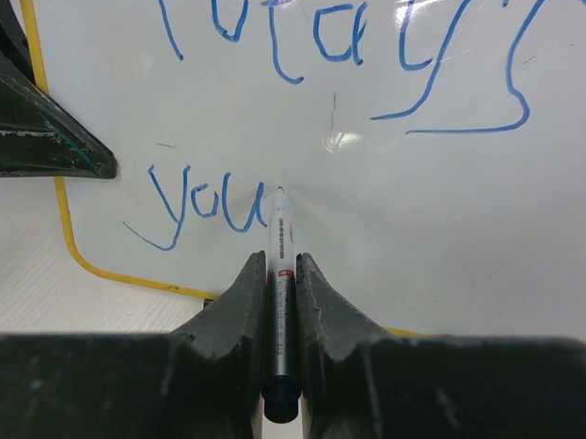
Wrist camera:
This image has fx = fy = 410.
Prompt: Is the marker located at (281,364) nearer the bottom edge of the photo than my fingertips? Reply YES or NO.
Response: YES

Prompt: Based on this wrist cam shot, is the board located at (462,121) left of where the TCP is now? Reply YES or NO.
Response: NO

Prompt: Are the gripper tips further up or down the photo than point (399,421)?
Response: up

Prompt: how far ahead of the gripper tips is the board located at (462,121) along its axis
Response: ~6.8 centimeters

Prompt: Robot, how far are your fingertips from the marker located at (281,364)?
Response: ~5.8 centimeters

